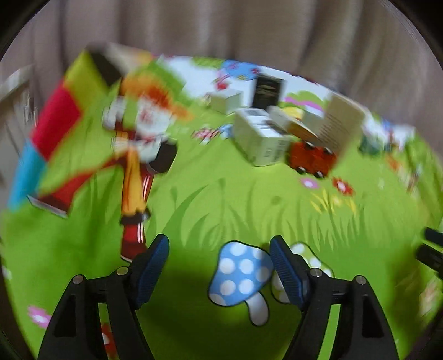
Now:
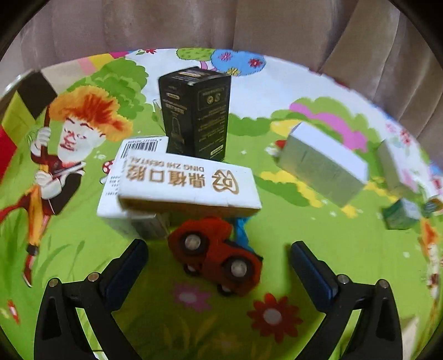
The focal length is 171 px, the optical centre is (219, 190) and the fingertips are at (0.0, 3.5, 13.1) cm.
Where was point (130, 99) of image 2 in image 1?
[179, 92]
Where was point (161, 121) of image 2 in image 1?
[226, 107]
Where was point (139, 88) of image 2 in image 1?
[182, 84]
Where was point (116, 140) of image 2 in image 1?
[187, 119]
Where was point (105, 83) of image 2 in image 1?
[159, 75]
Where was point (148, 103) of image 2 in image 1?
[193, 97]
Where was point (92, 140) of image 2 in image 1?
[166, 117]
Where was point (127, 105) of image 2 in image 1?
[179, 96]
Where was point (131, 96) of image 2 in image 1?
[179, 89]
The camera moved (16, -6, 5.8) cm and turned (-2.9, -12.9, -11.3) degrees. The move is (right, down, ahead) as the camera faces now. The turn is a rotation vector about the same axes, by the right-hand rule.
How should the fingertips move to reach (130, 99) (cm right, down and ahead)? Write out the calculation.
In image 1: (179, 92)
Lens distortion: too large to triangulate
Depth by eye ~ 20.7 cm
Right of the camera ~ -13.4 cm
Down from the camera ~ -13.8 cm
From the fingertips = (right, down, depth) - fingertips = (-13.4, -13.8, 20.7) - (0.0, 3.5, 13.1) = (-13.4, -17.3, 7.6) cm
Between the fingers? no
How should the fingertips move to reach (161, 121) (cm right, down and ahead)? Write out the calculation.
In image 1: (226, 107)
Lens distortion: too large to triangulate
Depth by eye ~ 18.9 cm
Right of the camera ~ -7.1 cm
Down from the camera ~ -8.5 cm
From the fingertips = (right, down, depth) - fingertips = (-7.1, -8.5, 18.9) - (0.0, 3.5, 13.1) = (-7.1, -12.0, 5.8) cm
Between the fingers? no
